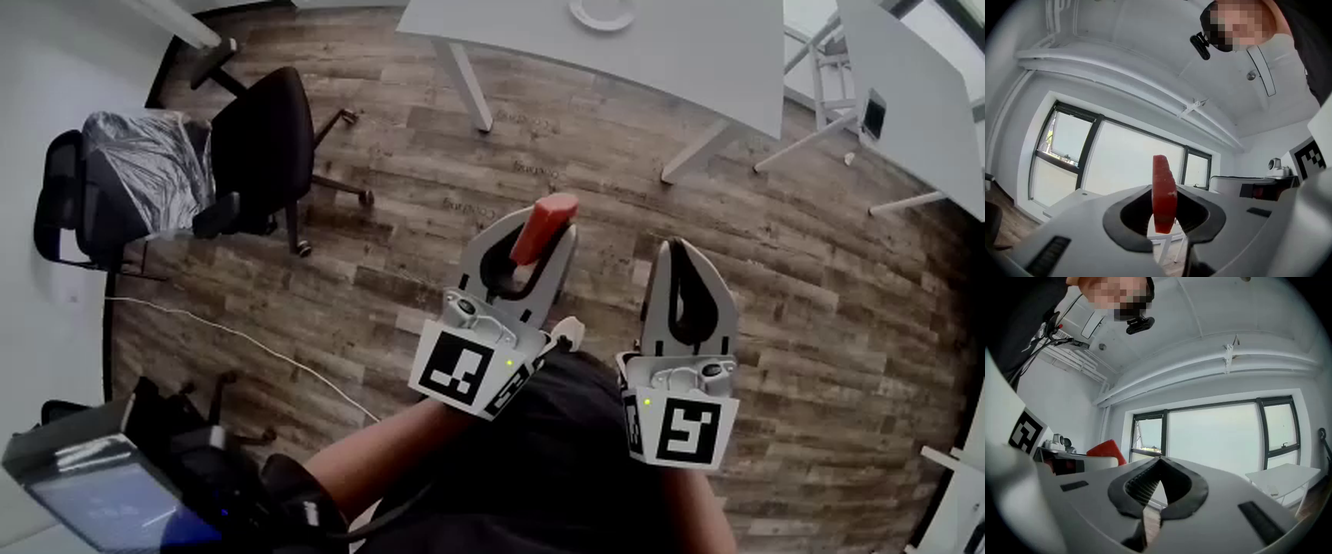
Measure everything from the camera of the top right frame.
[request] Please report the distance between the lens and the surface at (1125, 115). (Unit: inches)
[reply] About 43.8 inches.
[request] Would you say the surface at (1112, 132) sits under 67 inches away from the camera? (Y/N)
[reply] Y.
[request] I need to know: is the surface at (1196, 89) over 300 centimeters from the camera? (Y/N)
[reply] N.
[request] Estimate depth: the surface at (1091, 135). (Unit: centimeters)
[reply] About 107.6 centimeters.
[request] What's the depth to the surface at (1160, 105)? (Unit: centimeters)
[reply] About 112.4 centimeters.
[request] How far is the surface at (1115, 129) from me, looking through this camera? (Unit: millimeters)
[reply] About 1318 millimeters.
